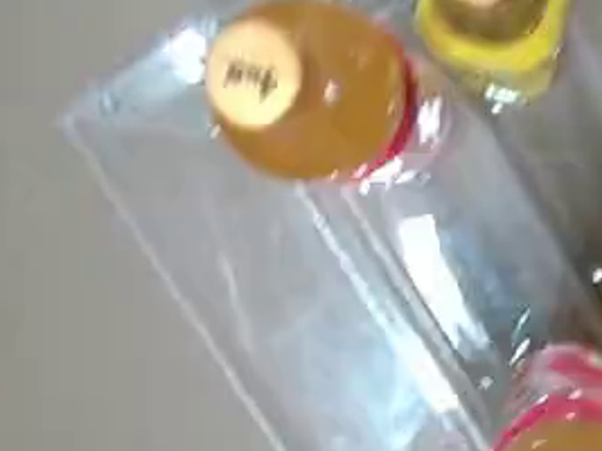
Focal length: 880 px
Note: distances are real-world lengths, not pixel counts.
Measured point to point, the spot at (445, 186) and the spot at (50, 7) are 27.6 centimeters apart.
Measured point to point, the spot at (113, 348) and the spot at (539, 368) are 31.2 centimeters apart.
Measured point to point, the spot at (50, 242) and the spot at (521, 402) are 35.8 centimeters apart.
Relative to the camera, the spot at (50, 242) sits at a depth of 62.0 centimeters.
